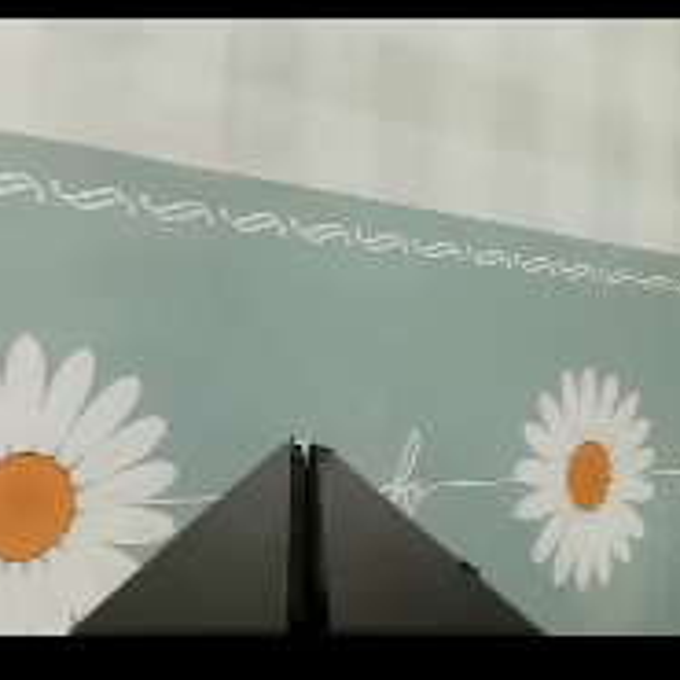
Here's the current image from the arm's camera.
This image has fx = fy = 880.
> Which is closer: pixel (428, 259), pixel (255, 156)?
A: pixel (255, 156) B: pixel (428, 259)
A
> farther from camera: pixel (600, 380) or pixel (325, 226)?
A: pixel (600, 380) B: pixel (325, 226)
A
> How far does pixel (354, 351) lie from the point of view of this shot?
A: 7 in B: 10 in C: 4 in D: 16 in
D
> Please report the distance between the lens and pixel (12, 148).
A: 25 in B: 12 in
B
> Depth to pixel (295, 71), please.
A: 9 in B: 6 in C: 24 in D: 15 in
D
> How far is pixel (325, 226) away from pixel (600, 380)?
A: 3 in B: 8 in C: 12 in D: 5 in
B
> Not the pixel distance, the real one: how far is pixel (428, 259) from pixel (12, 148)?
A: 5 in B: 8 in
B
